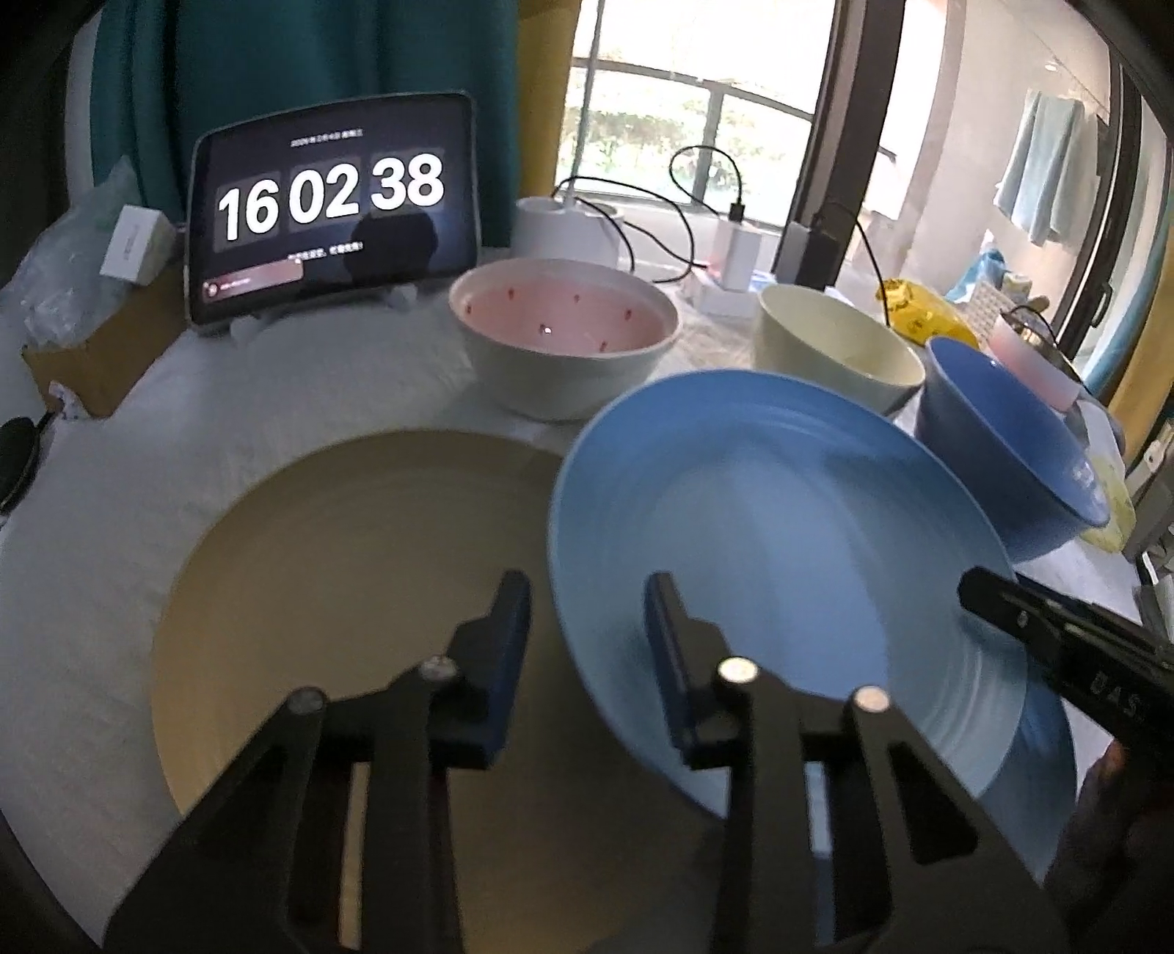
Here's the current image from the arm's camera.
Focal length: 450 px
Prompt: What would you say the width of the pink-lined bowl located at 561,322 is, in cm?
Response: roughly 9.6 cm

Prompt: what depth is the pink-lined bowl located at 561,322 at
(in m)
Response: Its depth is about 0.268 m.

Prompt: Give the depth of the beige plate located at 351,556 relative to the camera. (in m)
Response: It's roughly 0.155 m from the lens.

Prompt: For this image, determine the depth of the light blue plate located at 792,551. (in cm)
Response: Estimated at 16.6 cm.

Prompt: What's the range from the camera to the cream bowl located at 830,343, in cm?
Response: The depth is 27.6 cm.

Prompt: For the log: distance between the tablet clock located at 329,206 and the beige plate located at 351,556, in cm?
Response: It comes to 27.5 cm.

